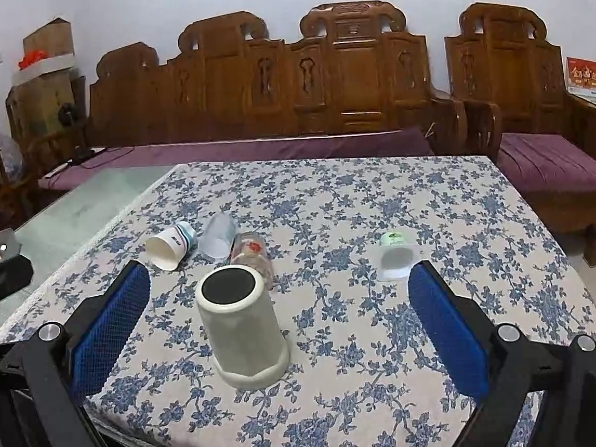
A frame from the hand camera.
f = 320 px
Prompt: Measured against the small green-and-white cup at <395, 255>, does the white paper cup at <170, 244> sit left or right in the frame?
Response: left

Prompt: Is the white paper cup at <170, 244> more than 4 inches wide?
Response: no

